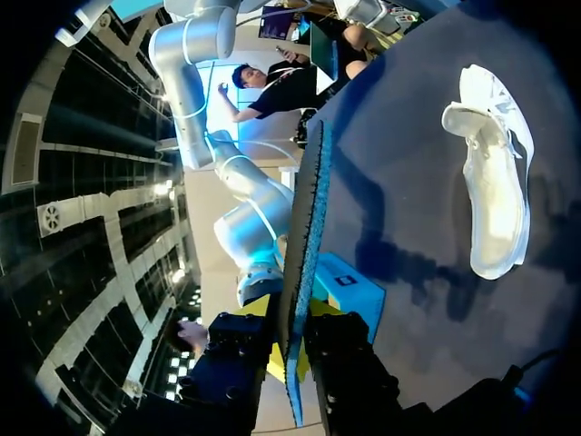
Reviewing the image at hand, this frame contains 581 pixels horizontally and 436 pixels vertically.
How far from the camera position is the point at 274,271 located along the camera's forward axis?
1.002ft

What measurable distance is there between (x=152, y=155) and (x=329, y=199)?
5331 millimetres

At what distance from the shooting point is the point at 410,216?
0.36 metres

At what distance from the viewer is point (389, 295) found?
0.42 m

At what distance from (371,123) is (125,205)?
190.09 inches

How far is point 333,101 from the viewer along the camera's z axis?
640mm

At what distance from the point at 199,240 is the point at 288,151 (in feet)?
5.39

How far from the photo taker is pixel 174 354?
3.71 m

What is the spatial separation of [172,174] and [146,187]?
1.03m

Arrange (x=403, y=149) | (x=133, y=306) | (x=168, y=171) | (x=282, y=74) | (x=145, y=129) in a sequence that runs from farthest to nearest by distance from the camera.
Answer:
(x=168, y=171)
(x=145, y=129)
(x=133, y=306)
(x=282, y=74)
(x=403, y=149)

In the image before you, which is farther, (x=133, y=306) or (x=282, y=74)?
(x=133, y=306)

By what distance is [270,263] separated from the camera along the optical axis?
0.34m

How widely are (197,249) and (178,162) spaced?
12.202ft

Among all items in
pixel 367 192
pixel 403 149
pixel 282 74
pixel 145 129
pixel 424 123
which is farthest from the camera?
pixel 145 129

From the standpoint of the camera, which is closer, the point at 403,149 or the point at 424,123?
the point at 424,123

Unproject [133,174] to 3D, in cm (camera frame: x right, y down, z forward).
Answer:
(-374.5, -114.6, 341.8)

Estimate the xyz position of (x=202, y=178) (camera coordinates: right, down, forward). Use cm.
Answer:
(-105.1, -53.5, 214.2)

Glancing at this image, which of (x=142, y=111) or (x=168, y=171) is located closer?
(x=142, y=111)

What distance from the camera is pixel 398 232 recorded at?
0.40 metres

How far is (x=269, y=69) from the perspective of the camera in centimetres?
119.0

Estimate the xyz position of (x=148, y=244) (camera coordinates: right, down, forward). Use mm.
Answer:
(-3708, 595, 4063)

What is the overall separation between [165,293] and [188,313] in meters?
0.97

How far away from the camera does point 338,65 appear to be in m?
0.80
